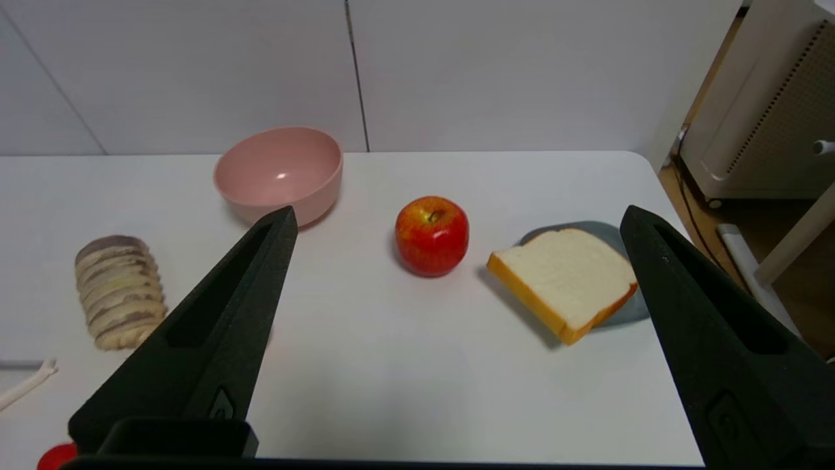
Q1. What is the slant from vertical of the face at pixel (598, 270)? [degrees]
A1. 79°.

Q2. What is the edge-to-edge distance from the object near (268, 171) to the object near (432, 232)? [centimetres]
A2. 9.9 cm.

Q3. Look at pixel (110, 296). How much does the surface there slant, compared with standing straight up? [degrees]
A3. 77°.

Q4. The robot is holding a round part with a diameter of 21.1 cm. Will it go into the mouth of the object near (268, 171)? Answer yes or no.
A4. No.

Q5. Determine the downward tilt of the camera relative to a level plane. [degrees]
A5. 47°.

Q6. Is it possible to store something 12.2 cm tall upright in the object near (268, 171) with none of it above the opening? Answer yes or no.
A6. No.

